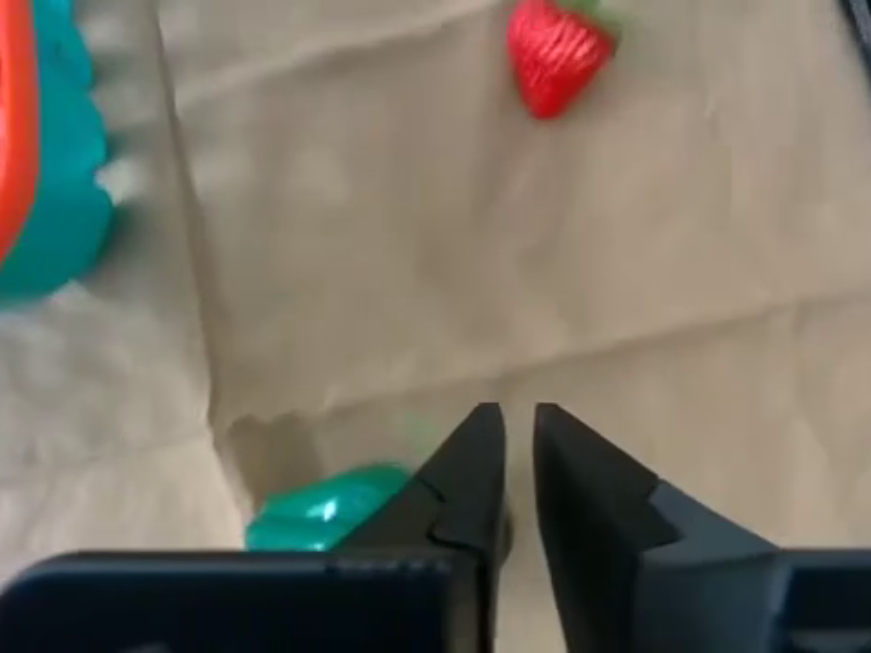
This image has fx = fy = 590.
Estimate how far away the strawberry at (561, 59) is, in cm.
18.1
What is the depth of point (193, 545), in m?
0.197
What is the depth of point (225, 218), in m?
0.200
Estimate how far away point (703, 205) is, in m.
0.188
